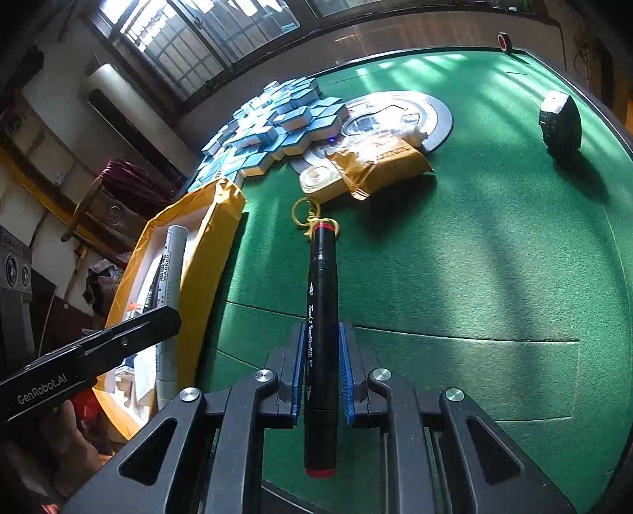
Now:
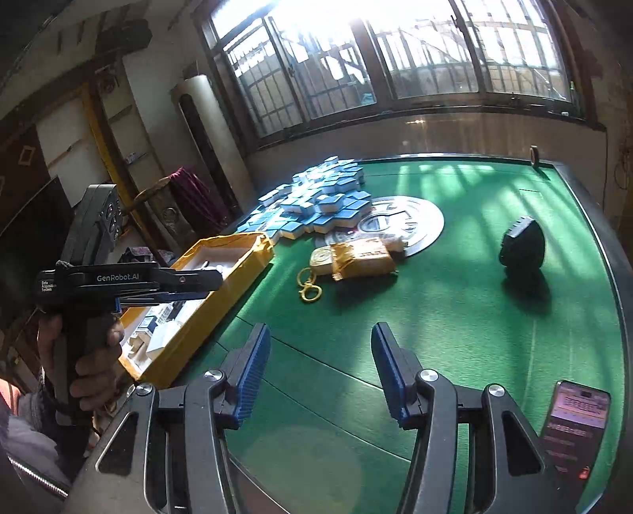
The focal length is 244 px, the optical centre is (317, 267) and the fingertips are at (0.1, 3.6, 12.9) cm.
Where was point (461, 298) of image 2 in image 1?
[525, 190]
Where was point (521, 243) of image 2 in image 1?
[564, 119]
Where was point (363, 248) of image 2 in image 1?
[378, 149]
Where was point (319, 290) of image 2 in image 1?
[334, 223]
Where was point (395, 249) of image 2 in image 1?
[414, 143]
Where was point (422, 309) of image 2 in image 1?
[491, 212]
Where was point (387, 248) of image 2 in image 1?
[408, 143]
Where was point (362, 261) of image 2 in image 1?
[386, 164]
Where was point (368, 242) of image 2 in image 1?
[377, 141]
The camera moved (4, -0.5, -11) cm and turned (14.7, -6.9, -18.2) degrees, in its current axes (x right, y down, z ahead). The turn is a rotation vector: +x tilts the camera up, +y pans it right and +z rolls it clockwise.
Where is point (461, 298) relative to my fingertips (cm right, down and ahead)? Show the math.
Same point in image 1: (525, 190)
Lens distortion: too large to triangulate
Depth ≈ 23.3 cm
Right of the camera ≈ 15.8 cm
Down from the camera ≈ 3.4 cm
From the fingertips = (right, down, depth) - fingertips = (15.8, 3.4, 23.3) - (0.1, 3.6, 12.9) = (15.7, -0.2, 10.4) cm
Would the fingertips close on that exact spot? no
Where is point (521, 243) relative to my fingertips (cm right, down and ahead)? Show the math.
Same point in image 1: (564, 119)
Lens distortion: too large to triangulate
Depth ≈ 20.3 cm
Right of the camera ≈ 23.0 cm
Down from the camera ≈ -2.8 cm
From the fingertips = (right, down, depth) - fingertips = (23.0, -2.8, 20.3) - (0.1, 3.6, 12.9) = (22.9, -6.4, 7.4) cm
Would the fingertips close on that exact spot? no
